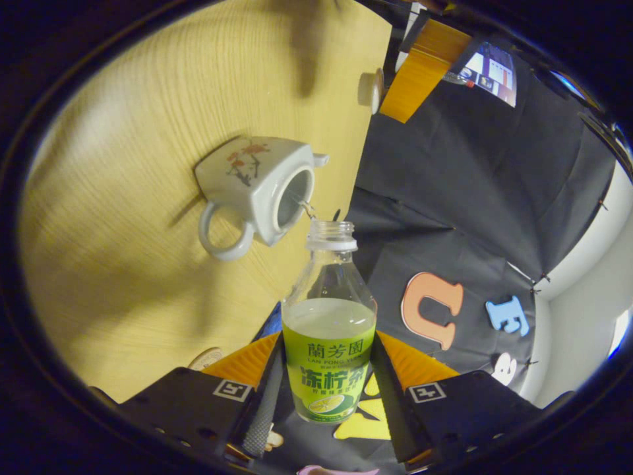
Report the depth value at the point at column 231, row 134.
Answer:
It's about 18.1 centimetres away.
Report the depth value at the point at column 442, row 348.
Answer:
It's about 57.5 centimetres away.
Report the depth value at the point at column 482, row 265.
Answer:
It's about 84.8 centimetres away.
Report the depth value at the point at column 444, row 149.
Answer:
It's about 69.3 centimetres away.
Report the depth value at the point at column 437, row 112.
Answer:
It's about 70.0 centimetres away.
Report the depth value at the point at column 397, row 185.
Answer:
It's about 90.9 centimetres away.
